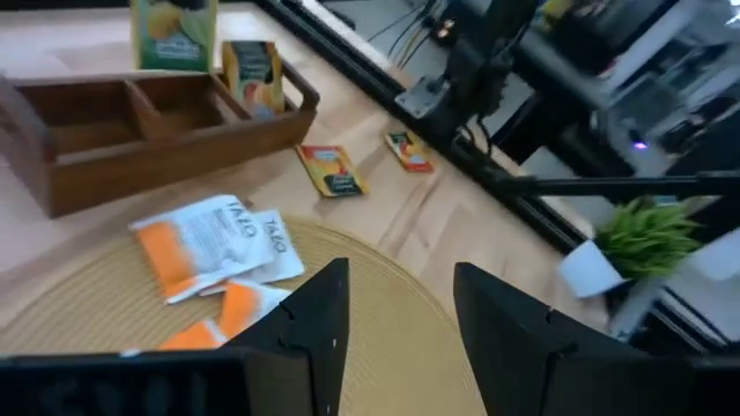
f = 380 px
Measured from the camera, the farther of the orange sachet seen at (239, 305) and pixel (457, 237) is pixel (457, 237).
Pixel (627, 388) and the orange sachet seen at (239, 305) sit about 10 inches from each other.
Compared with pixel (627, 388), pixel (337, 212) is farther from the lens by 14 inches.
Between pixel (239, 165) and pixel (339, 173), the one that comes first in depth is pixel (239, 165).
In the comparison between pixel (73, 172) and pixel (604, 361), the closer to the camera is pixel (604, 361).
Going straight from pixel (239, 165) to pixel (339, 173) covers 4 inches.
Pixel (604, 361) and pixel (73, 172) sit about 11 inches from each other.
